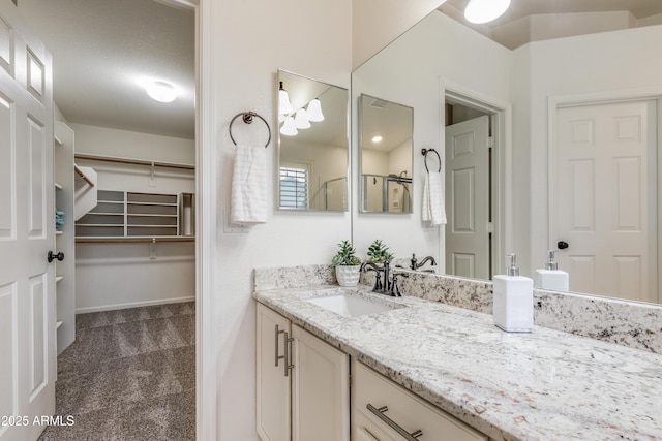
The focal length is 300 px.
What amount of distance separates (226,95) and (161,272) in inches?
156

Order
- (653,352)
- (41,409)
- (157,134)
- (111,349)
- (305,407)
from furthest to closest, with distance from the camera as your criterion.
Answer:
(157,134)
(111,349)
(41,409)
(305,407)
(653,352)

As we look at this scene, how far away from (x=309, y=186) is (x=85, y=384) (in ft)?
7.32

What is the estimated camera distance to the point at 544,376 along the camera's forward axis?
0.61m

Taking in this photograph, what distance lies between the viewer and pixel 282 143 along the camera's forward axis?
1569 mm

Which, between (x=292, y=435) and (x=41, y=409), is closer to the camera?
(x=292, y=435)

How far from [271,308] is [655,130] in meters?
1.35

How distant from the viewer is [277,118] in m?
1.56

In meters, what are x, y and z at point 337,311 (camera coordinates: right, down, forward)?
(0.03, 0.46, 1.50)

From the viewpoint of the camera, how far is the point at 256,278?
1476mm

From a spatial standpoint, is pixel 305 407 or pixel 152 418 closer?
pixel 305 407

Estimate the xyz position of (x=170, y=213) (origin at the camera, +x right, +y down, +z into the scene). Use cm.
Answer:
(-248, -11, 455)

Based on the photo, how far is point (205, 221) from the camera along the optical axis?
54.1 inches

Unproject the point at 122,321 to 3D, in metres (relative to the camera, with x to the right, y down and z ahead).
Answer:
(-2.57, 1.25, 3.63)

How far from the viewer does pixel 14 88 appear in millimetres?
1347

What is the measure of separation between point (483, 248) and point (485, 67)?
705 millimetres

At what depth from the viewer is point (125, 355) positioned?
8.66 feet

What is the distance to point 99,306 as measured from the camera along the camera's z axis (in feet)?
13.3

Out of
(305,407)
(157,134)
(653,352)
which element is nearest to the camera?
(653,352)

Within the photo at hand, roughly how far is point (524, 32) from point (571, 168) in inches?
20.4

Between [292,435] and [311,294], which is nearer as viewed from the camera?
[292,435]

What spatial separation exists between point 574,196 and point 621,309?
33cm

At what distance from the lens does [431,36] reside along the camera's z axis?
1.39 meters
